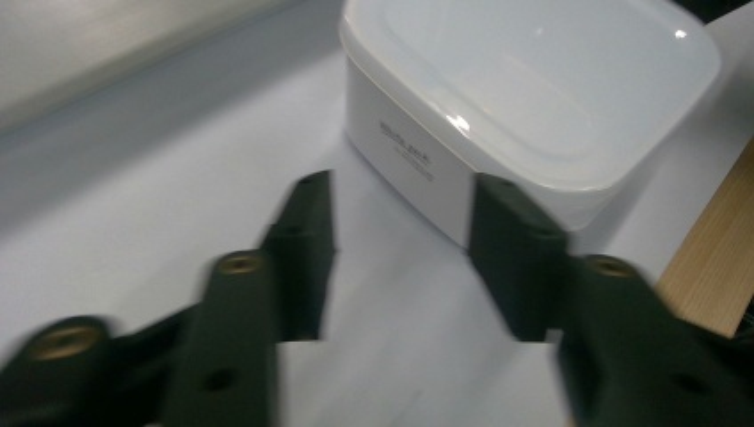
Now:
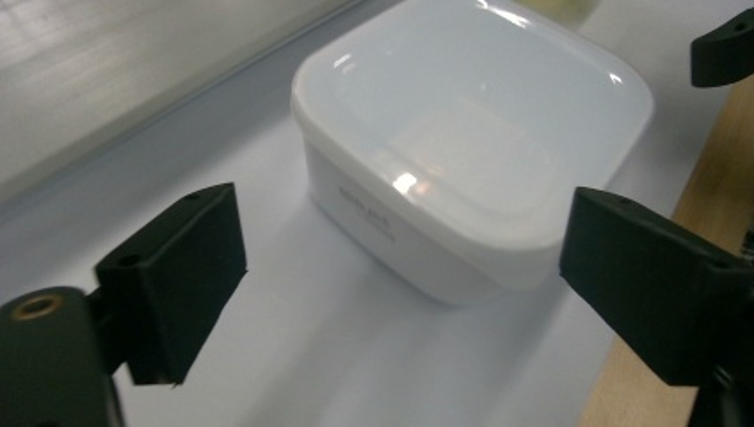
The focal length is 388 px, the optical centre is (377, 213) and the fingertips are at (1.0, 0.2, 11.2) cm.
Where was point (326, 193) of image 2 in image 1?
[363, 129]
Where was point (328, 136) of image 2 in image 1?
[379, 63]
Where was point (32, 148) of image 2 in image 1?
[36, 75]
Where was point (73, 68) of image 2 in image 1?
out of view
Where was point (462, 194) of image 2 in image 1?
[516, 134]
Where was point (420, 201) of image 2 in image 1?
[473, 136]
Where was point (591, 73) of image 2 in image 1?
[657, 24]
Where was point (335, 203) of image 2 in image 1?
[371, 141]
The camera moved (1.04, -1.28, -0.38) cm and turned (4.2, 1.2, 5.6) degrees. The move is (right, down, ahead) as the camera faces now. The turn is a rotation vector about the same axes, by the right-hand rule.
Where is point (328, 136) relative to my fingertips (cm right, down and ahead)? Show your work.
Match in image 1: (379, 63)
Lens distortion: small
Corrected for the turn = (379, 63) rotated by (-4.2, -1.2, -5.6) degrees = (358, 96)
Parallax in y = 96 - 136 = -40 px
Pixels from centre = 96 - 213 = -117 px
Depth = (focal length · move down - pixels from centre · move ahead) / parallax = (388 · (-1.28) - (-117) · (-0.38)) / (-40) = (-496.64 - 44.46) / (-40) = -541.1 / (-40) = 13.5 cm
Right of the camera = (x - centre x) · depth / focal length = (328 - 377) · 13.5 / 388 = -1.7 cm
Down from the camera = (y - centre y) · depth / focal length = (136 - 213) · 13.5 / 388 = -2.7 cm
Offset = (right, down, depth) - fingertips = (-1.7, -2.7, 13.5) - (1.0, 0.2, 11.2) = (-2.7, -2.9, 2.3) cm
If I closed now, would that point be between the fingertips? no
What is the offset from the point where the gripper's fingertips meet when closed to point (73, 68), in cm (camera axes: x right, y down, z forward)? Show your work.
Match in image 1: out of view, so can't triangulate
Depth ≈ 20.0 cm
Right of the camera ≈ -15.9 cm
Down from the camera ≈ -7.6 cm
Offset = (right, down, depth) - fingertips = (-15.9, -7.6, 20.0) - (1.0, 0.2, 11.2) = (-16.9, -7.8, 8.8) cm
If I closed now, would that point be between the fingertips? no
